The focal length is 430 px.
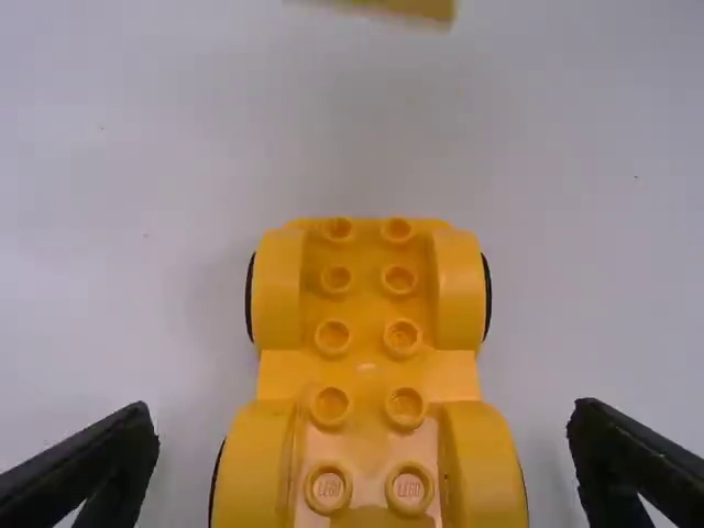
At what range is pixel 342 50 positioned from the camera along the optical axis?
217 millimetres

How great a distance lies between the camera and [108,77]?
202mm

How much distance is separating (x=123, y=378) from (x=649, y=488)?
12.6 cm

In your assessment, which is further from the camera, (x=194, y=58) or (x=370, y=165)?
(x=194, y=58)

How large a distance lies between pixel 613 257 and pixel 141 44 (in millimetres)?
240

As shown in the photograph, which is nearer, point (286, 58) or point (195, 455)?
point (195, 455)

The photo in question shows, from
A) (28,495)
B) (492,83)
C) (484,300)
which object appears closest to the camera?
(28,495)

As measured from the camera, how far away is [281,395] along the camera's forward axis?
9.7 cm

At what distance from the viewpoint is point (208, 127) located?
0.182 m

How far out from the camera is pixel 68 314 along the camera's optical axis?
132mm

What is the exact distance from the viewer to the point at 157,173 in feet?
0.547

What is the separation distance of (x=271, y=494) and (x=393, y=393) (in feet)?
0.105

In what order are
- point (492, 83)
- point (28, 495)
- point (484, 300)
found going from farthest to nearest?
point (492, 83), point (484, 300), point (28, 495)

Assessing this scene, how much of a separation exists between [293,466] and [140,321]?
7.4 centimetres

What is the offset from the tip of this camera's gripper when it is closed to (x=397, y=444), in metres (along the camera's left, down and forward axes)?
(-0.007, 0.003, -0.004)

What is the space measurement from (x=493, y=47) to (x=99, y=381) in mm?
226

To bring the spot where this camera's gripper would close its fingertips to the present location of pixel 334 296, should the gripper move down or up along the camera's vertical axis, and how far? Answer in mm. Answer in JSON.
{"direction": "up", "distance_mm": 27}

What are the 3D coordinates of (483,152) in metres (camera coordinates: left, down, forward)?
(-0.050, -0.047, 0.175)

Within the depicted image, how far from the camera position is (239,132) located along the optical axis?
180 millimetres

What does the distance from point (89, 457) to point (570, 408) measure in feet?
0.372

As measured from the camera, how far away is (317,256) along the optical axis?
11.7 cm

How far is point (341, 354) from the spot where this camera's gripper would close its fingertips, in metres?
0.016

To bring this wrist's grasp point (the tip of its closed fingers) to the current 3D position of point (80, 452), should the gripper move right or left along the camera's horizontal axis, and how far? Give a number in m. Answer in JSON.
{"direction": "left", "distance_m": 0.047}

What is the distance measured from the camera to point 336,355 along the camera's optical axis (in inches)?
3.98

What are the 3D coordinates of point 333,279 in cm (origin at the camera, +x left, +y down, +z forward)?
(0.7, 0.3, 11.3)

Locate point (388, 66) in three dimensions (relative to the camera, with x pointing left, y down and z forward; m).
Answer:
(-0.013, -0.098, 0.209)

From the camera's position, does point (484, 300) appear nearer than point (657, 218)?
Yes
